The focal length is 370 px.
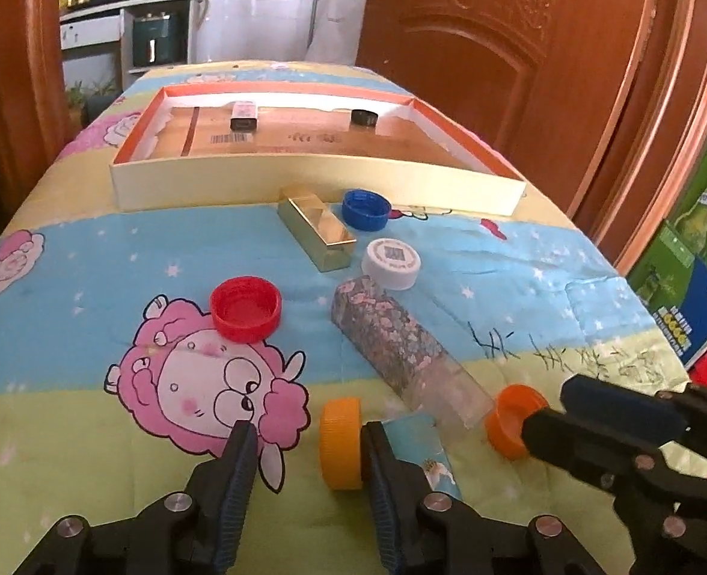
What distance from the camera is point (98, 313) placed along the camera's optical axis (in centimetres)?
14.1

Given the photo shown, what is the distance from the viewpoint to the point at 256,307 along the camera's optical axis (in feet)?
0.523

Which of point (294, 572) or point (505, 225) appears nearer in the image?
point (294, 572)

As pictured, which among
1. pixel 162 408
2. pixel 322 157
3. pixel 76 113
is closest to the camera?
pixel 162 408

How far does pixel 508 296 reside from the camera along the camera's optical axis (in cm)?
21.1

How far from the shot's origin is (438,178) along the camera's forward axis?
25.3cm

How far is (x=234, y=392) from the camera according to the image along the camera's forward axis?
0.132m

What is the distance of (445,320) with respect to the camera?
183mm

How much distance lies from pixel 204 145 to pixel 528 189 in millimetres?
329

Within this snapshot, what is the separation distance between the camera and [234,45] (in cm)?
177.8

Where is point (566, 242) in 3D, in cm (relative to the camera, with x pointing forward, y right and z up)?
(29.6, 19.3, 4.6)

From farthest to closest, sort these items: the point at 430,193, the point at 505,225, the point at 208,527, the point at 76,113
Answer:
the point at 76,113, the point at 505,225, the point at 430,193, the point at 208,527

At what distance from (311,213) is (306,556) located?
164 millimetres

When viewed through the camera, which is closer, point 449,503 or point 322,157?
point 449,503

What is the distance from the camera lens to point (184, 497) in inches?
2.69

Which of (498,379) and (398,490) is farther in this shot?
(498,379)

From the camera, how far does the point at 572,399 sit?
136 millimetres

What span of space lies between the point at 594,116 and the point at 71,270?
790 millimetres

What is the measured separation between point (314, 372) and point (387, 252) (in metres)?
0.079

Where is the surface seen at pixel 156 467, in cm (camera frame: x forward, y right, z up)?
(10.2, -6.6, -6.0)

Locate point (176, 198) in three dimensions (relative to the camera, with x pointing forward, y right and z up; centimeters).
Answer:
(20.5, -10.6, 5.8)

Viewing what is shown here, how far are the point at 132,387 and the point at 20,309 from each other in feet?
0.285

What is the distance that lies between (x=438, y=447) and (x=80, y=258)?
19.9 cm
